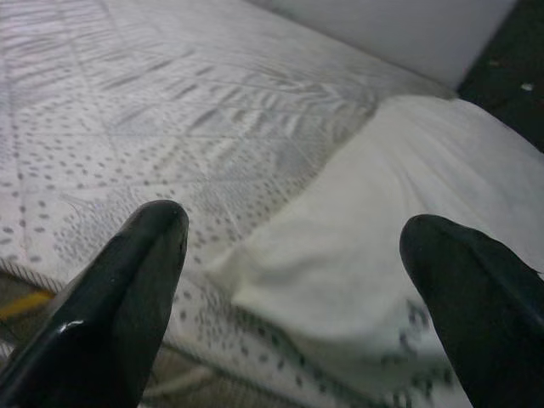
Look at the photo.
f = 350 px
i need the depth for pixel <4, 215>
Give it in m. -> 0.319m
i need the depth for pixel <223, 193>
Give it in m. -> 0.445m
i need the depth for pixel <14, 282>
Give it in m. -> 0.284m
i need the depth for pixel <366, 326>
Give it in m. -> 0.260m
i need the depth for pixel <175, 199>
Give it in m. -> 0.406m
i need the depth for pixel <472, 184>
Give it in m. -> 0.343m
